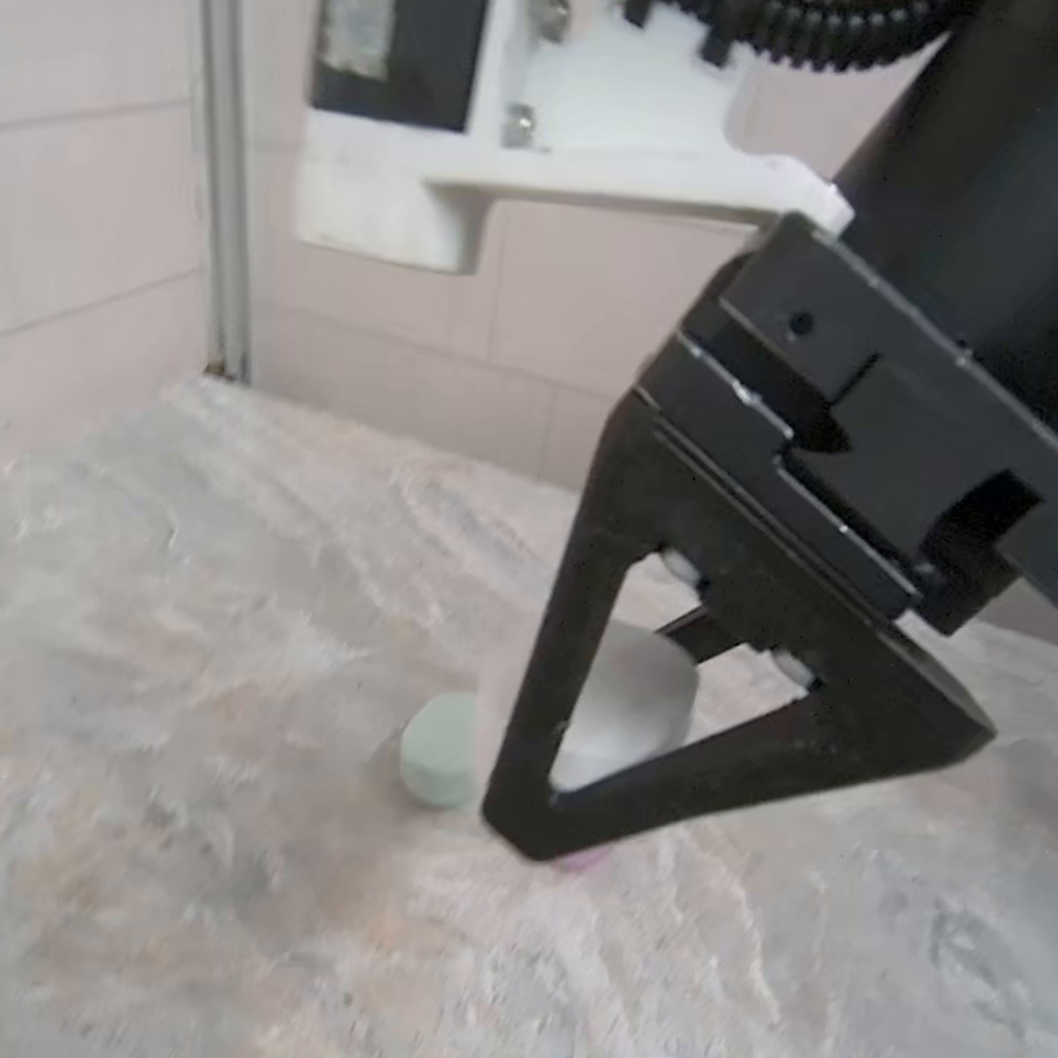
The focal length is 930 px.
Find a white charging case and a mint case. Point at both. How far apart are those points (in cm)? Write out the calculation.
White charging case: at (631, 708), depth ≈ 17.8 cm
Mint case: at (436, 759), depth ≈ 43.5 cm
Difference across the image ≈ 4.6 cm
Depth difference = 43.5 − 17.8 = 25.7 cm
Straight-line distance = √(difference across the image² + depth difference²) = √(4.6² + 25.7²) = 26.1 cm
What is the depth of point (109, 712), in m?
0.475
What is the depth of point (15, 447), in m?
0.719
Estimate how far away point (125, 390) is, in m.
0.796
